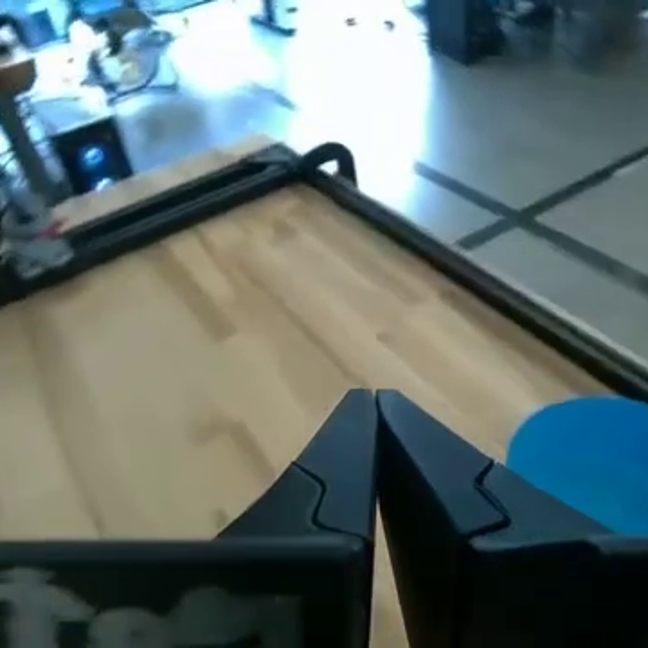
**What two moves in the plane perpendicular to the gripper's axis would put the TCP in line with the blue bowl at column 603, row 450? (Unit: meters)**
0.159 meters to the right, then 0.148 meters down

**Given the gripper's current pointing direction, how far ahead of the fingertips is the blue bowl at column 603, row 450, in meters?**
about 0.216 meters

